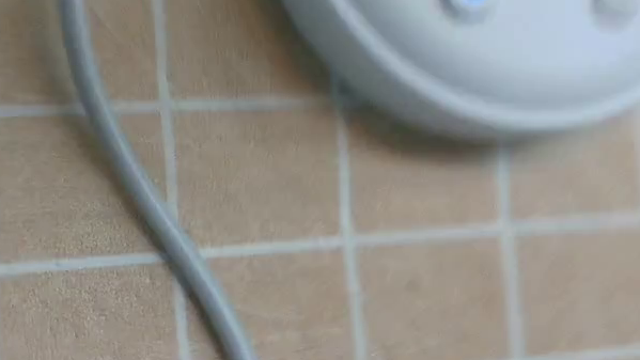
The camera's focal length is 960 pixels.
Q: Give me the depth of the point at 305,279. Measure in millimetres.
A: Somewhere near 270 millimetres.
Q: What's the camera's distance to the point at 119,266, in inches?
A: The point at 119,266 sits about 9.9 inches away.
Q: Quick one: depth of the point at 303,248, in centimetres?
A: About 27.1 centimetres.
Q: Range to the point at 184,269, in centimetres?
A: It's roughly 25.5 centimetres from the lens.
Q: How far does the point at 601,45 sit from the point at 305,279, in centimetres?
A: It comes to 10.4 centimetres.
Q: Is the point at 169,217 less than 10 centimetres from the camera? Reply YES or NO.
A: NO
